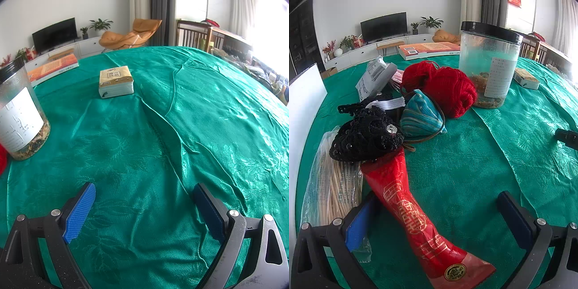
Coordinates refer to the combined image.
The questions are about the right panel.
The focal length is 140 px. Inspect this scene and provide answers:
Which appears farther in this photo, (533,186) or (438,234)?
(533,186)

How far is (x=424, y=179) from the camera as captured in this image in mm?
117

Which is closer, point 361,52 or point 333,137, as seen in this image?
point 333,137

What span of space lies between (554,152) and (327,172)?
26.6 centimetres

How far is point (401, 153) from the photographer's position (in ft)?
0.340

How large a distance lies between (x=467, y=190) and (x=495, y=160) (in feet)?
0.142

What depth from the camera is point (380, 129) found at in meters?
0.096

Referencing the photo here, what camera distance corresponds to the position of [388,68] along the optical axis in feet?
0.543

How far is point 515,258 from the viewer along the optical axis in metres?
0.066

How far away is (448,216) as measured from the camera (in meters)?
0.096

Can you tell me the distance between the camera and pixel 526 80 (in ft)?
0.755

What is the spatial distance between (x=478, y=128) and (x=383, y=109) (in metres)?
0.107

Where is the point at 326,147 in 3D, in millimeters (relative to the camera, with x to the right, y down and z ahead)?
(-123, 1, 121)

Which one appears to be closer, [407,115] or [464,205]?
[464,205]

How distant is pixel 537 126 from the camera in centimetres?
15.6

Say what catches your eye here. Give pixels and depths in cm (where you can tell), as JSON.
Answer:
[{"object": "green patterned cloth", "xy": [514, 142], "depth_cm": 13.9}, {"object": "black lid", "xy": [492, 30]}]

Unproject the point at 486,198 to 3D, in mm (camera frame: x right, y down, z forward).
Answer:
(45, 45, 103)

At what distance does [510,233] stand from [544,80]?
0.455 meters
